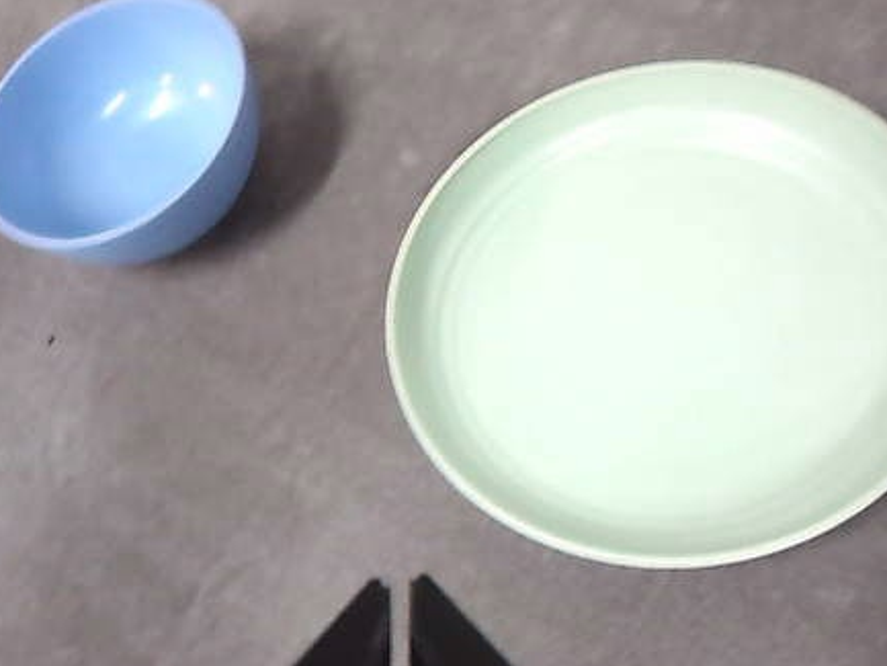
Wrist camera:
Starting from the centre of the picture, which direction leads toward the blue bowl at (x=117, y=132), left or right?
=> left
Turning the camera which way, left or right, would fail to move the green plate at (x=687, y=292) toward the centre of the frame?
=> left
